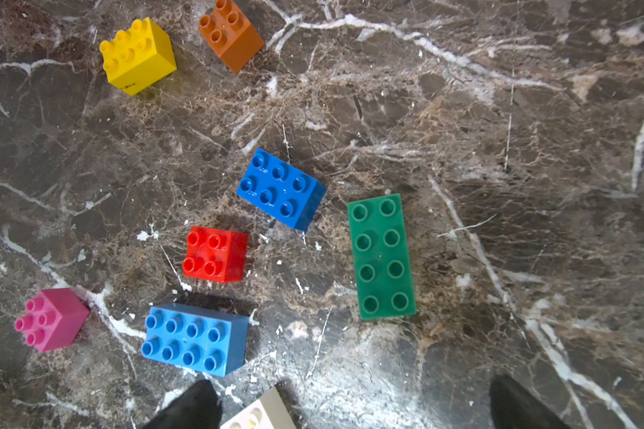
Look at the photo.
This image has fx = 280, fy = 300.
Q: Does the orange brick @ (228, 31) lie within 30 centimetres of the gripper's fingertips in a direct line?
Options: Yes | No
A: Yes
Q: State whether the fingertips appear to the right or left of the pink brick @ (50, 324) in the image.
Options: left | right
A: right
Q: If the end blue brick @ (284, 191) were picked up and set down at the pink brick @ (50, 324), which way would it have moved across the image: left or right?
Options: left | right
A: left
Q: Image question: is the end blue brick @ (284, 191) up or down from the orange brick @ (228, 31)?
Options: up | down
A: down
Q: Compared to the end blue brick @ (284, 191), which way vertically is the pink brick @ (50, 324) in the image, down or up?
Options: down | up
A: down
